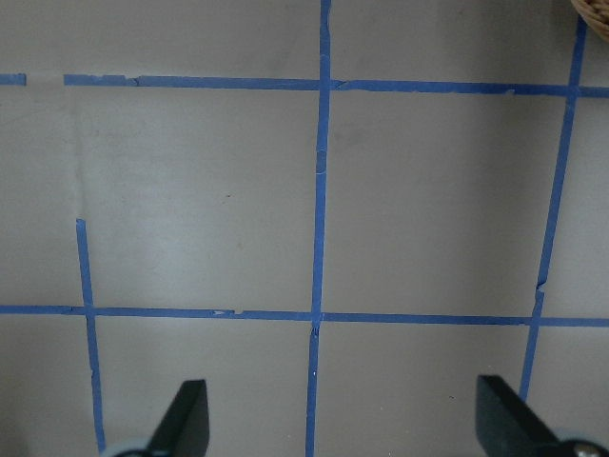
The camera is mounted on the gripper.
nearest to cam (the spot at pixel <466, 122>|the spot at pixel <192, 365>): The spot at pixel <466, 122>.
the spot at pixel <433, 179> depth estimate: 43.9 centimeters.
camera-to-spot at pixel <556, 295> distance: 46.9 centimeters.
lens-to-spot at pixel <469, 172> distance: 43.7 centimeters.
